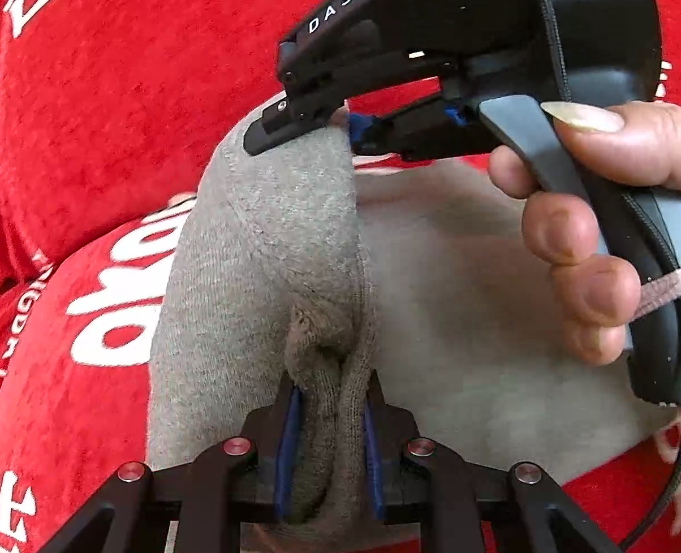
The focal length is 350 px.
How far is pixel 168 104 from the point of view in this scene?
271 mm

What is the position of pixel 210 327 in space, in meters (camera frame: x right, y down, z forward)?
(-0.049, 0.019, 0.125)

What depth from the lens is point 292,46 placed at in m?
0.107

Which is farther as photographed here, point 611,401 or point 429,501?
point 611,401

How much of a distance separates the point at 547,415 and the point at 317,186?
153 millimetres

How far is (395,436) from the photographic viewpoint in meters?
0.083

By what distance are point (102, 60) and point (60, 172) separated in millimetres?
132

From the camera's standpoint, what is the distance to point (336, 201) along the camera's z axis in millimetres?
137

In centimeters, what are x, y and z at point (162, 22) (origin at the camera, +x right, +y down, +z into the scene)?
(-15.9, -23.5, 22.5)

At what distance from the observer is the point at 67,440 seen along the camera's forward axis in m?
0.173

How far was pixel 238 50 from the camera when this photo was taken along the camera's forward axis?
0.256m

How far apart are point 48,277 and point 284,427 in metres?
0.493

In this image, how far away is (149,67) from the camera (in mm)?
246

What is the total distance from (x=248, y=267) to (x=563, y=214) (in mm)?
109

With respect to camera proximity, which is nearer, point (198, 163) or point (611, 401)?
point (611, 401)

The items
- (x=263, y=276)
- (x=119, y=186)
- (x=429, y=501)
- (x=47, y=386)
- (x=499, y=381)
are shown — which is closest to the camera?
(x=429, y=501)

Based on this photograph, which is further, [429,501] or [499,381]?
[499,381]

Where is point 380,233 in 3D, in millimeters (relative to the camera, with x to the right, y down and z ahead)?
(27, -29, 231)

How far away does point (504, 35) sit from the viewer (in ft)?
0.246

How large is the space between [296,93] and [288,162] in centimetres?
3.2

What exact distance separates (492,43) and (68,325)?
373 mm

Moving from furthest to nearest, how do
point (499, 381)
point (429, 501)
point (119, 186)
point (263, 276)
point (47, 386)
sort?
point (119, 186) → point (47, 386) → point (499, 381) → point (263, 276) → point (429, 501)

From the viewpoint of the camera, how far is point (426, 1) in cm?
7.1
